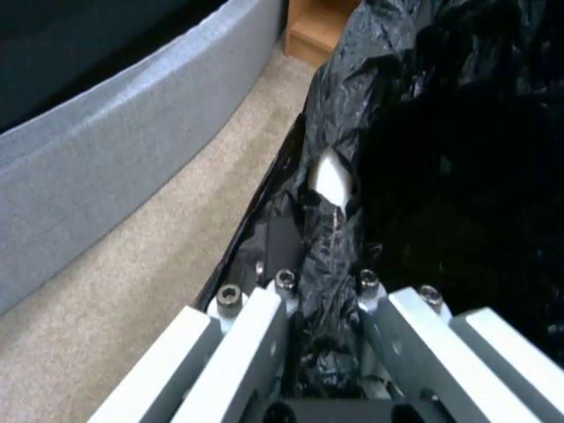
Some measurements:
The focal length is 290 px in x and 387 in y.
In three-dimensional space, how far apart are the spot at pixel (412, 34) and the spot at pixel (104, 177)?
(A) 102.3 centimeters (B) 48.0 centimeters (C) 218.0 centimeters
B
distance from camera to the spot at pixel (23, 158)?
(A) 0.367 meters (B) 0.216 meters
A
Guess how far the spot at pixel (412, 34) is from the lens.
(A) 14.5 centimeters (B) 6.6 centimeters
A
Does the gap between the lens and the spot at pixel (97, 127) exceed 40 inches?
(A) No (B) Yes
A
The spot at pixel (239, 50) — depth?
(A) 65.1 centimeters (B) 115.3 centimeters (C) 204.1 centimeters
A
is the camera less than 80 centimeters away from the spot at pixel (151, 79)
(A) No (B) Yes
B
